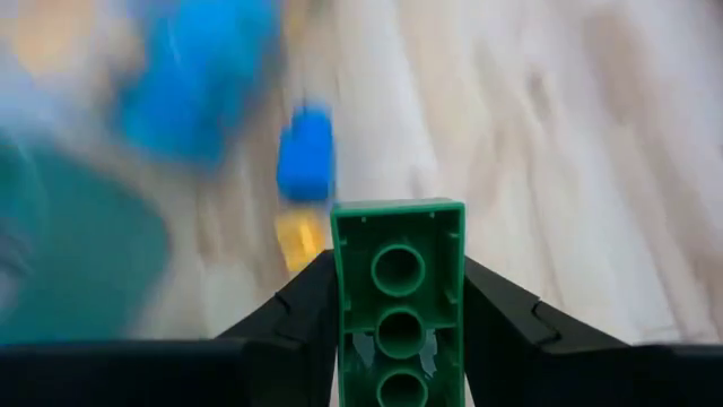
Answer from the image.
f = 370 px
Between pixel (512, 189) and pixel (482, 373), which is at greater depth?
Pixel (512, 189).

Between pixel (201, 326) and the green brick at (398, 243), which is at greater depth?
Pixel (201, 326).

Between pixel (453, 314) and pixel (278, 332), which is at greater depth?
Pixel (453, 314).

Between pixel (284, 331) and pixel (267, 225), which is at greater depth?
Pixel (267, 225).

